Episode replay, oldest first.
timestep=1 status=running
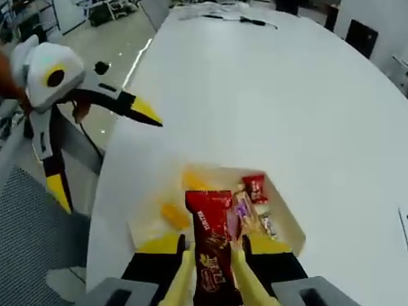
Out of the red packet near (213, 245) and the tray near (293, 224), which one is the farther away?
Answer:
tray
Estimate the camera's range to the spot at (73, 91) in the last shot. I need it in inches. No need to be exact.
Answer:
8
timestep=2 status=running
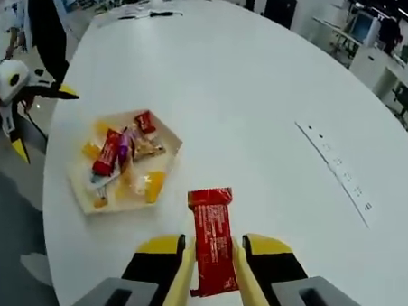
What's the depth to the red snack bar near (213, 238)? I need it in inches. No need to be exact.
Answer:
5
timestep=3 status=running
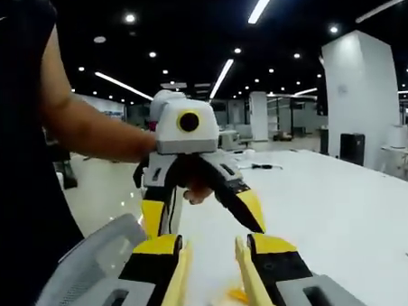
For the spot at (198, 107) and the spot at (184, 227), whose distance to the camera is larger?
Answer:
spot at (184, 227)
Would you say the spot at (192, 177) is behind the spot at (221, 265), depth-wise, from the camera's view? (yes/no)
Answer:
No.
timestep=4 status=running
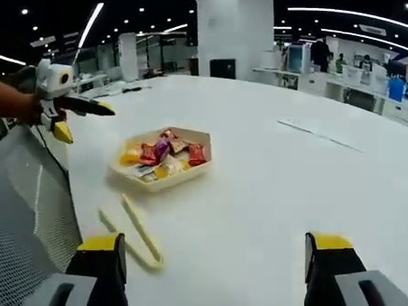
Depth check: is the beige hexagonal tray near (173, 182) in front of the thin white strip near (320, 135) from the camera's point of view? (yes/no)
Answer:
Yes.
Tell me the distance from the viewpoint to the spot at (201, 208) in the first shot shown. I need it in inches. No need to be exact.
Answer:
6
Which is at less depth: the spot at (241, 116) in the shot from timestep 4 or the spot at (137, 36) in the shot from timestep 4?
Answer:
spot at (241, 116) in the shot from timestep 4
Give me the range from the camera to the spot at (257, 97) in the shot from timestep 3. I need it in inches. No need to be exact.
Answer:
228
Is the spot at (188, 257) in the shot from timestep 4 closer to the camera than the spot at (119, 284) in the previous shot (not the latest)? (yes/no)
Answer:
No.
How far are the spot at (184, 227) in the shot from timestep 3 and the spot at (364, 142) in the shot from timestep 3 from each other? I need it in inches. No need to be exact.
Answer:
113
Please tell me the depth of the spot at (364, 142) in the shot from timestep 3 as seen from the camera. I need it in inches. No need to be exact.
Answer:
81
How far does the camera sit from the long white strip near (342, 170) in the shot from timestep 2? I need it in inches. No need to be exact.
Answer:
13
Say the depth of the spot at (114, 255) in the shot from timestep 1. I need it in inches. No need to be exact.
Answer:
9
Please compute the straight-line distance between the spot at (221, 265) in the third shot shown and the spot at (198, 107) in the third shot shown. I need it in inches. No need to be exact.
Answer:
14
